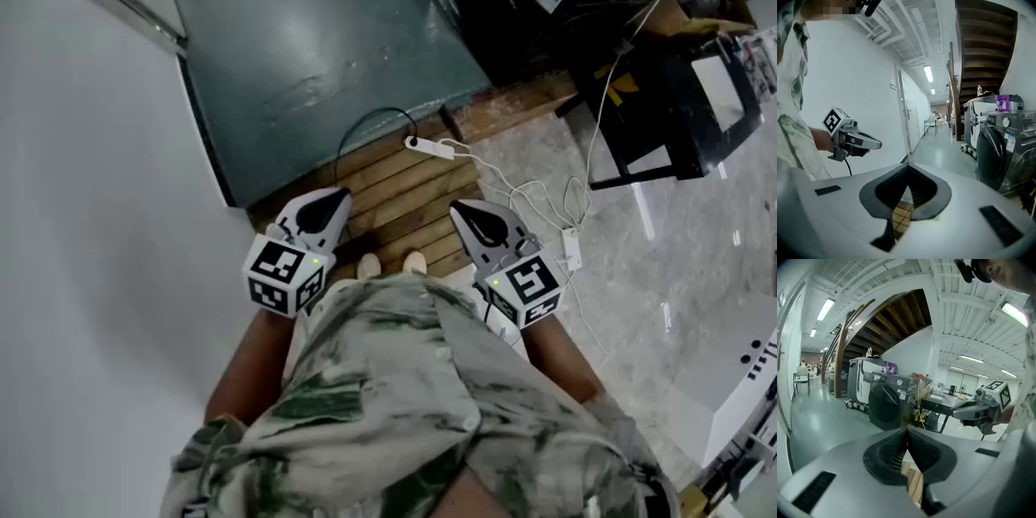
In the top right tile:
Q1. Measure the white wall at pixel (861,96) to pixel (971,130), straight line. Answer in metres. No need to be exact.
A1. Best guess: 1.8 m.

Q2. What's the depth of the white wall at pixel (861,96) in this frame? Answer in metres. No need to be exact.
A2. 0.8 m.

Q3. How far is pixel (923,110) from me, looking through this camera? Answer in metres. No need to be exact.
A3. It's roughly 3.4 m from the lens.

